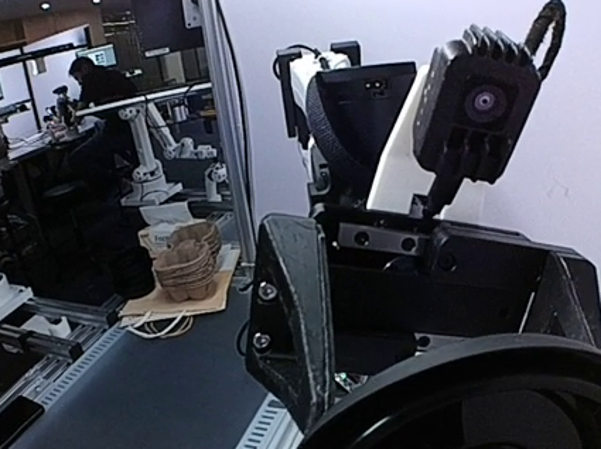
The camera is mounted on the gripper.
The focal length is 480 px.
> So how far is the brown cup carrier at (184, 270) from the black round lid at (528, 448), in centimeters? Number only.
82.1
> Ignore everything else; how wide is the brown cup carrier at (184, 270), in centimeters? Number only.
11.3
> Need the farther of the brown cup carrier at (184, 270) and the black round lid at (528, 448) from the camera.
brown cup carrier
